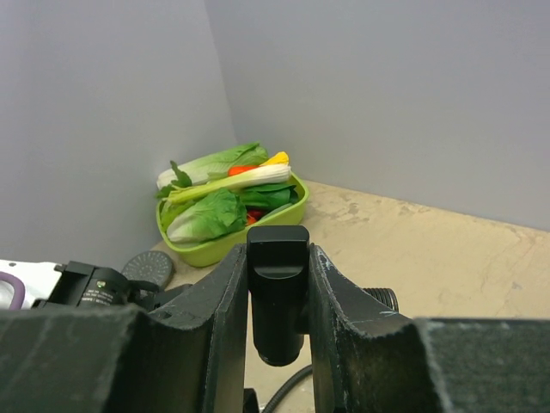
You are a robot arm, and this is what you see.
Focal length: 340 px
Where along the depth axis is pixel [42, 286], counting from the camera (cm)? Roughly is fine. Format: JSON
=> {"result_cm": 31}
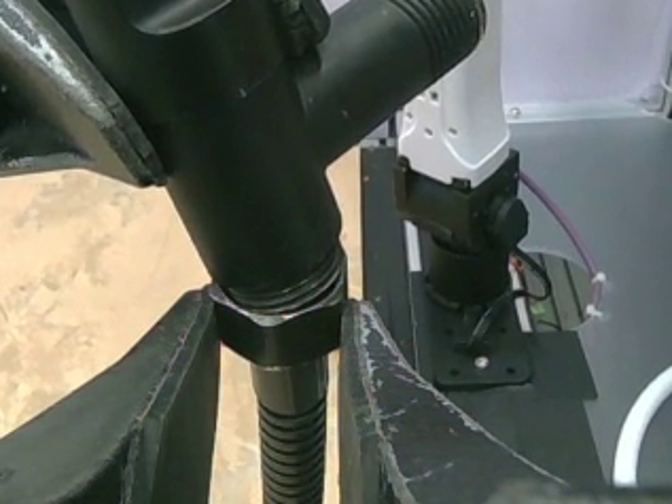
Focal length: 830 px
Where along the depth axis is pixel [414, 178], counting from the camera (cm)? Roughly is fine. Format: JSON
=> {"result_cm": 58}
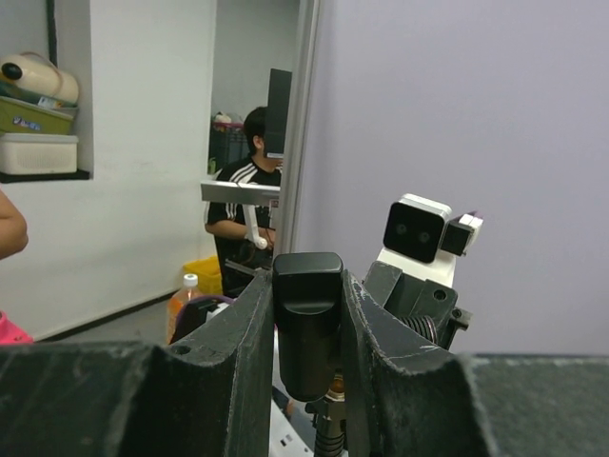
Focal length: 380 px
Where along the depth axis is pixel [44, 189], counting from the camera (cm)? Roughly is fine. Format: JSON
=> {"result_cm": 204}
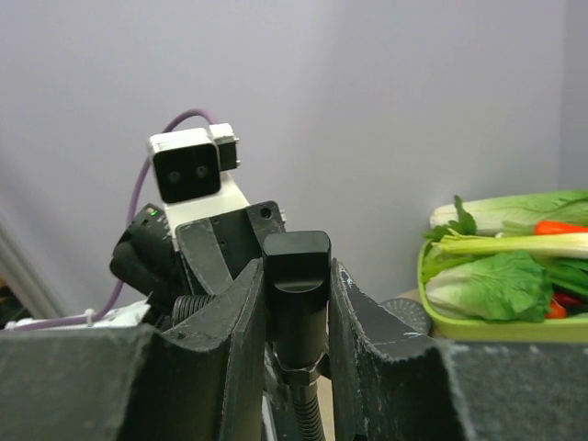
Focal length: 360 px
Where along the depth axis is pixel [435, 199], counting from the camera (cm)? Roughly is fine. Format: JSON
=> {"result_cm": 75}
